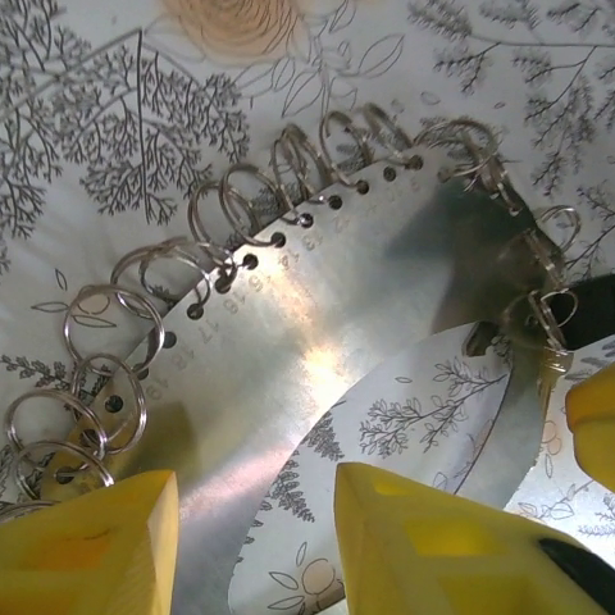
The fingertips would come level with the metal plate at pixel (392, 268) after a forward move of 0.071m.
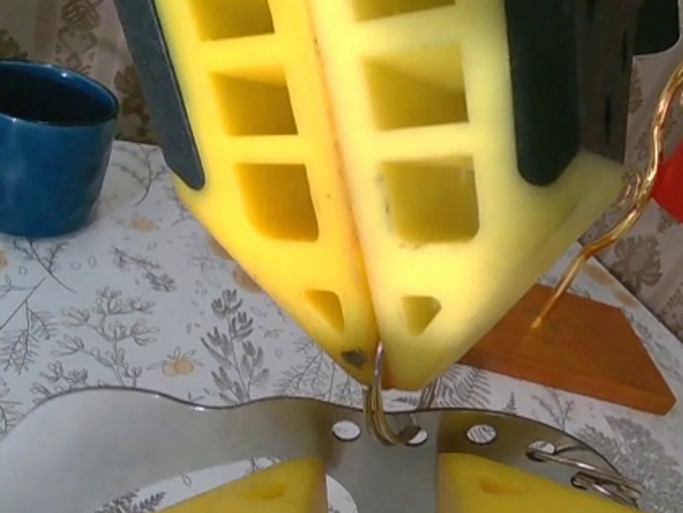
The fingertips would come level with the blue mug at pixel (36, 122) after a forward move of 0.282m.
